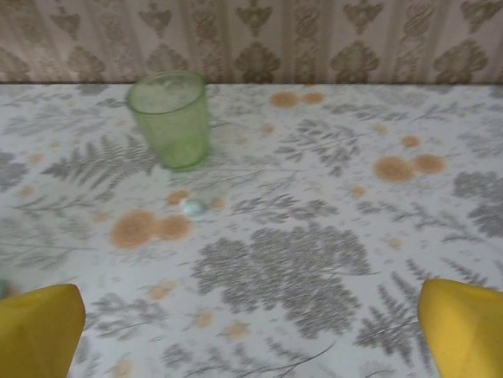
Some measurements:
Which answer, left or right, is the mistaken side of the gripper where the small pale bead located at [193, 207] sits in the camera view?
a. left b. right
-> b. right
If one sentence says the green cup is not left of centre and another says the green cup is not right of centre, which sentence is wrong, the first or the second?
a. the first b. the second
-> a. the first
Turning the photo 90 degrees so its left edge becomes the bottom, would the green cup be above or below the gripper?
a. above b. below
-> b. below
